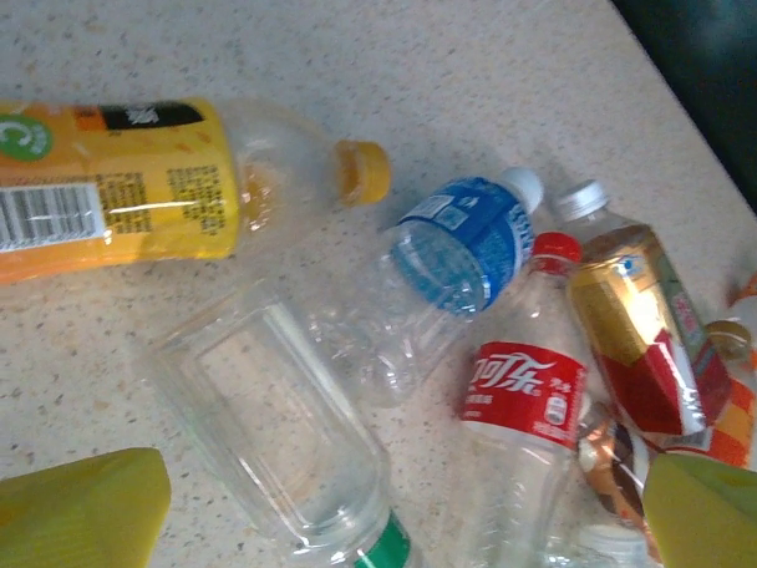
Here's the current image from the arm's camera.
Q: To carry the red-label bottle at <523, 392> over to the yellow-label bottle at <125, 187>, should the arm head toward the right side of the frame?
A: no
Q: If the aim is to nudge the yellow-label bottle at <125, 187> so it ends up nearer the blue-label bottle at <460, 243>, should the gripper contact the yellow-label bottle at <125, 187> on its left or right side from the camera's perspective?
A: left
Q: If a gradient fades the image to black at its bottom edge, which of the yellow-label bottle at <125, 187> or the red-label bottle at <523, 392> would be dimmed more?
A: the red-label bottle
Q: Which wording, closer to or farther from, turns 'the red-label bottle at <523, 392> is ___ the lens than the yellow-label bottle at <125, 187>' into a correct statement?
A: farther from
Q: To crop the red-label bottle at <523, 392> out of the photo while keeping the blue-label bottle at <460, 243>, which edge should you trim from: top or bottom?
A: bottom
Q: Would a stick that only spans the distance from the camera to the blue-label bottle at <460, 243> be long enough to touch the yellow-label bottle at <125, 187> from the camera?
A: yes
